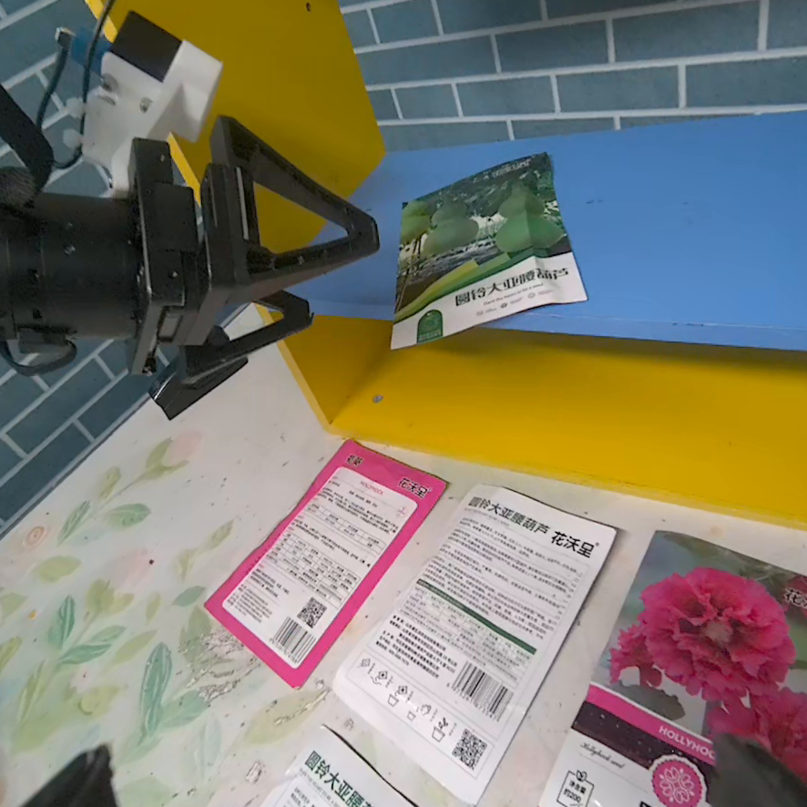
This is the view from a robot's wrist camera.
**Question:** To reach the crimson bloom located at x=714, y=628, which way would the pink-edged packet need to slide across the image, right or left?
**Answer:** right

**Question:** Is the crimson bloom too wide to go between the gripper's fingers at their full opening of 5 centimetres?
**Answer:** yes

